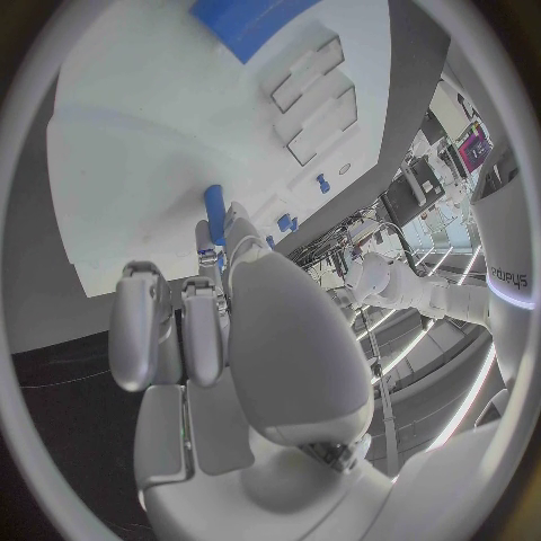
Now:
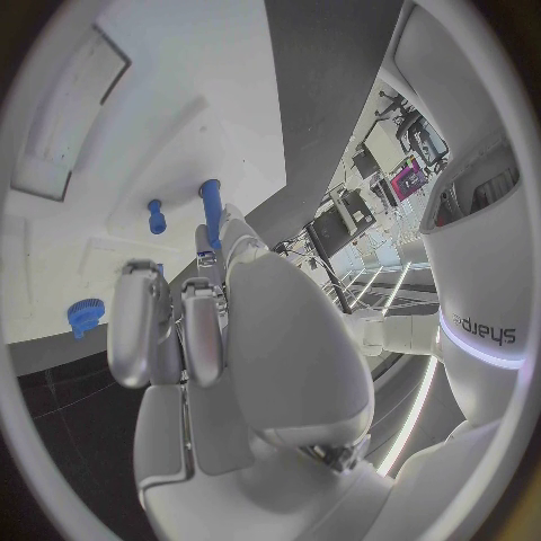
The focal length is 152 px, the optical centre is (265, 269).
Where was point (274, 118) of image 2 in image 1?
[378, 128]
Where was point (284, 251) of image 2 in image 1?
[360, 218]
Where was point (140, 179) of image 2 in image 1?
[319, 159]
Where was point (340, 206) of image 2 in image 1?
[409, 176]
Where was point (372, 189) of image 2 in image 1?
[440, 157]
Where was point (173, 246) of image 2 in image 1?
[307, 203]
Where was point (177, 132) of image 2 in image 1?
[342, 138]
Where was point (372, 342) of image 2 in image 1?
[437, 305]
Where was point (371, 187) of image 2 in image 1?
[439, 154]
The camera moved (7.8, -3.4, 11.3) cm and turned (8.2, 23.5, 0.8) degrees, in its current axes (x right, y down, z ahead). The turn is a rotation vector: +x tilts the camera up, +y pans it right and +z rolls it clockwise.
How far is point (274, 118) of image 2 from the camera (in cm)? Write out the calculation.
In image 1: (378, 128)
Lens distortion: too large to triangulate
Estimated depth ≈ 10.8 cm
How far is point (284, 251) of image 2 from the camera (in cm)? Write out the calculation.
In image 1: (360, 218)
Lens distortion: too large to triangulate
Estimated depth ≈ 62.1 cm
